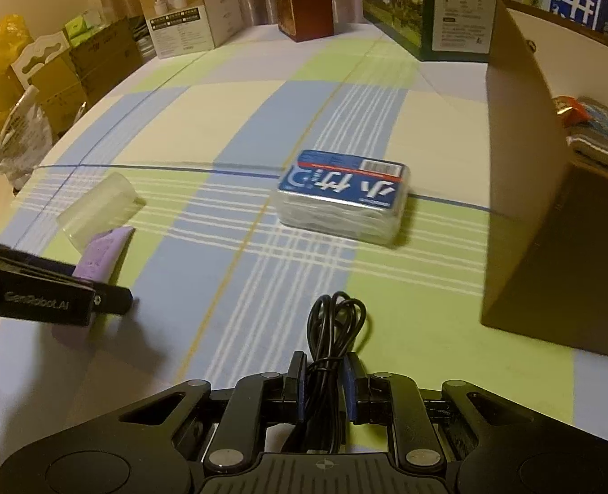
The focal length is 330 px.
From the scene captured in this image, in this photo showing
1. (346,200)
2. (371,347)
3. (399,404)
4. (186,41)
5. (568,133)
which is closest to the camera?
(399,404)

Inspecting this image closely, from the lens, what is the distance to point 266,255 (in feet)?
0.710

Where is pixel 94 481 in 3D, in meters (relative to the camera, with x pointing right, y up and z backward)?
(-0.038, -0.040, -0.040)

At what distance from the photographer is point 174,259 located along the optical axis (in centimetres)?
22.6

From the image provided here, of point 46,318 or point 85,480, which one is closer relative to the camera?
point 85,480

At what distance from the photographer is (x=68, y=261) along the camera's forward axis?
244 millimetres

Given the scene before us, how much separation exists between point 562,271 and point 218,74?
18.34 inches

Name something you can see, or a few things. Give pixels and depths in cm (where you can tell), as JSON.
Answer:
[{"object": "tissue pack", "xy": [348, 193], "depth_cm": 20.2}, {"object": "tube", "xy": [100, 252], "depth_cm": 22.4}, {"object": "coiled black cable", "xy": [336, 328]}, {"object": "open cardboard box", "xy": [531, 185], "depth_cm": 11.7}]

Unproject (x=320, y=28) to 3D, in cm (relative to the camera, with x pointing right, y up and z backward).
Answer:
(2.0, 35.3, -46.0)

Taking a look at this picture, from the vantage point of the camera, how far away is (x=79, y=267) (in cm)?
21.0

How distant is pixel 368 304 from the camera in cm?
18.5

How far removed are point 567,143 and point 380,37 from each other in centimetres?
48.1

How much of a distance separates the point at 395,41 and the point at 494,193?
0.368 metres

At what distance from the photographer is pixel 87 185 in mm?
314

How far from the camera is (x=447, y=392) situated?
8.0 centimetres

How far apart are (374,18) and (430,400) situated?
2.028ft

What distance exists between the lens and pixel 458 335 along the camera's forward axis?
0.165 meters

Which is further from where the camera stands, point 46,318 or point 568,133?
point 568,133
